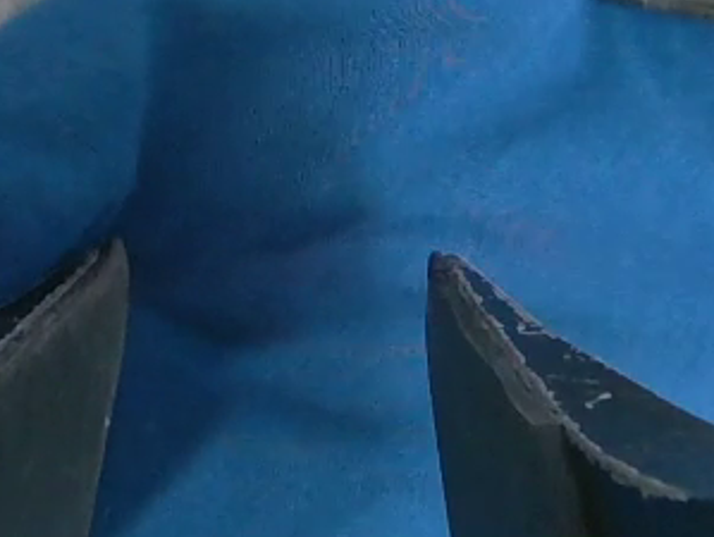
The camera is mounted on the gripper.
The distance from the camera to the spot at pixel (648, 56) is twenty-two centimetres.
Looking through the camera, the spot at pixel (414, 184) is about eighteen centimetres away.
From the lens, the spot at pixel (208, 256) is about sixteen centimetres away.
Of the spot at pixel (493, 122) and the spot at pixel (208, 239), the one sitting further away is the spot at pixel (493, 122).
